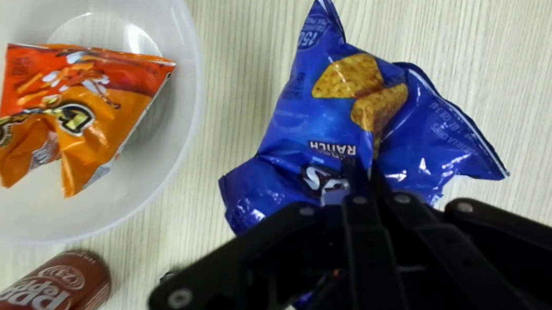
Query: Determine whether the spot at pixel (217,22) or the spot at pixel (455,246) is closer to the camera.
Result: the spot at pixel (455,246)
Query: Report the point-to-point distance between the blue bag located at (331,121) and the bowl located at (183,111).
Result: 15.2 cm
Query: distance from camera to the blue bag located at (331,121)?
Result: 15.4 cm
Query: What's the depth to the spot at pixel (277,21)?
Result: 29.6 cm
